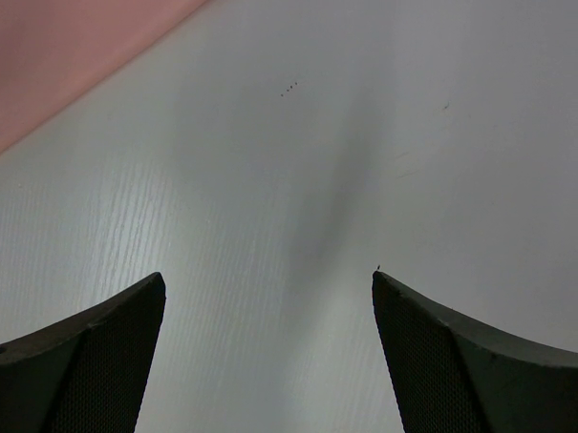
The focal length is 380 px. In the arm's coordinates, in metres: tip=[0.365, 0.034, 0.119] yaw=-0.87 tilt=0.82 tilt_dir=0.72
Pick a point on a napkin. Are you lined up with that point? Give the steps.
Napkin: at (53, 61)
Going straight down, the gripper lands at: (270, 247)
Gap right in the image ≈ -0.148 m
Gap up in the image ≈ 0.129 m
Image right, in the arm's axes = (cos(yaw), sin(yaw)) = (cos(-0.87), sin(-0.87)) = (0.645, -0.764)
Image up, in the arm's axes = (-sin(yaw), cos(yaw)) = (0.764, 0.645)
Move = gap right × image right + gap up × image up = -0.148 × (0.645, -0.764) + 0.129 × (0.764, 0.645) = (0.003, 0.196) m
Goal = tip + move = (0.365, 0.034) + (0.003, 0.196) = (0.368, 0.230) m
Length of the move = √(0.003² + 0.196²) = 0.196 m
Lined up (within 0.02 m)? 0.196 ≥ 0.02, so no
